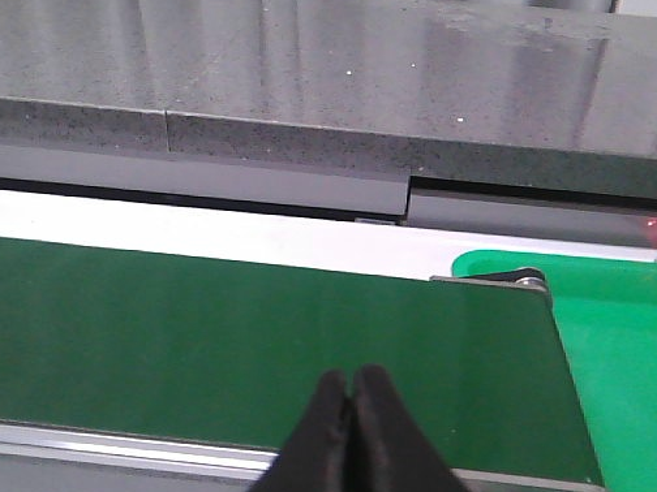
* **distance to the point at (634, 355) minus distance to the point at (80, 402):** 15 cm
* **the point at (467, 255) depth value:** 52 cm
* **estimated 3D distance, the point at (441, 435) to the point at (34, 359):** 21 cm
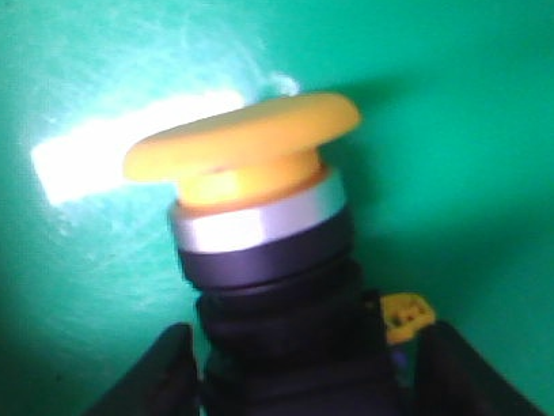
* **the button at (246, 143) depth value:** 9 cm
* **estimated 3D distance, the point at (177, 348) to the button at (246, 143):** 3 cm
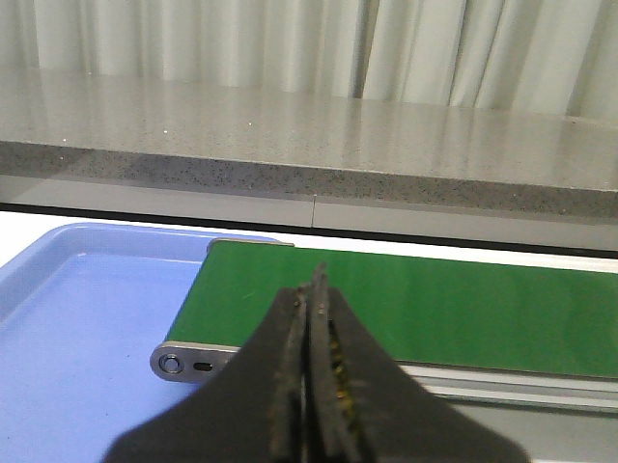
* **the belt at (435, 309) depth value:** 37 cm
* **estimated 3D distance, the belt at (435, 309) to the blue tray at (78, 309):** 32 cm
